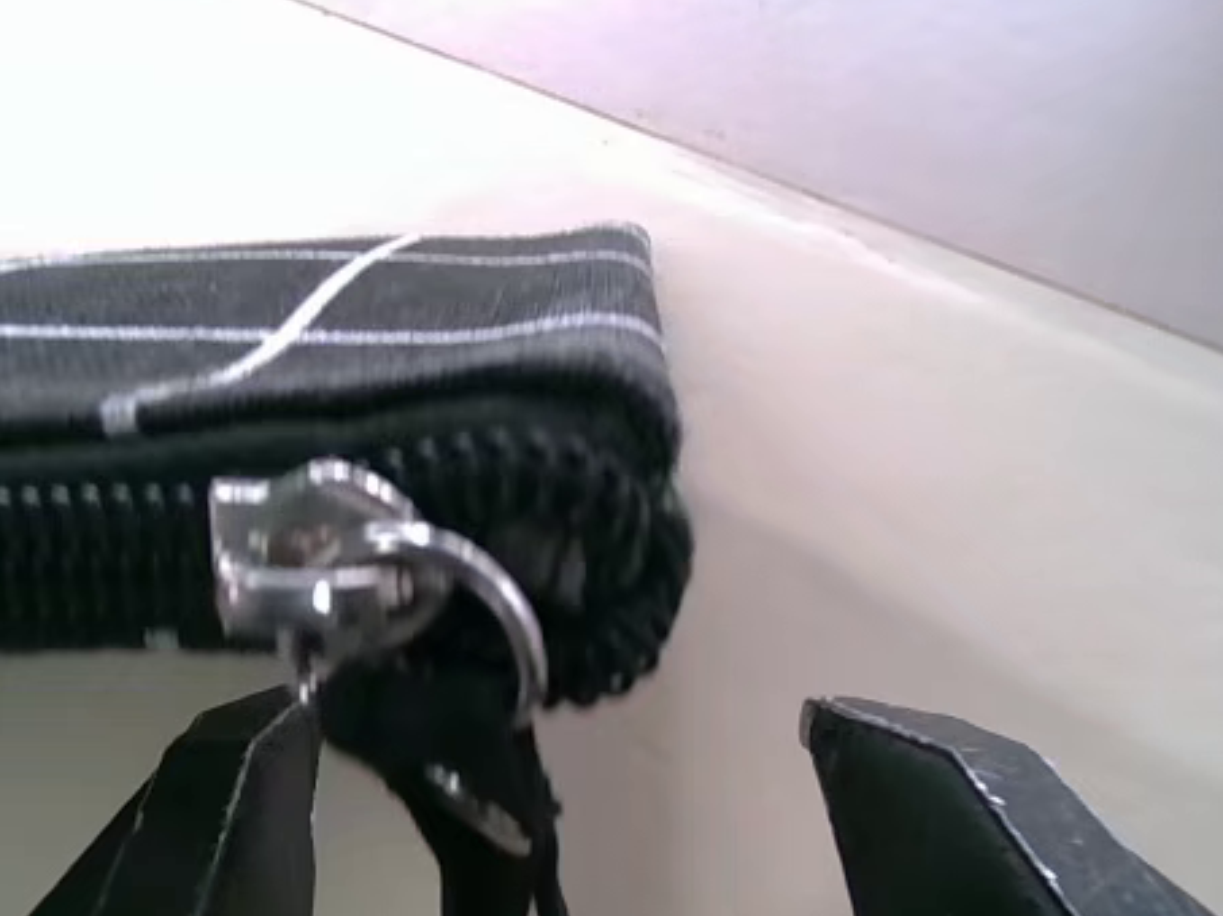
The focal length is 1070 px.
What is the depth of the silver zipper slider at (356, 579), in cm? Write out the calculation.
True size ≈ 2.5 cm
Edge pixels: (211, 555), (533, 610)
Size in pixels = √((533 - 211)² + (610 - 555)²) = 327 px
Distance = focal length × true size / size in pixels = 1070 × 2.5 / 327 = 8.2 cm
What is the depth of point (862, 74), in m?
0.175
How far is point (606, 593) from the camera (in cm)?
8.9
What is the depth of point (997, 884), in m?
0.069
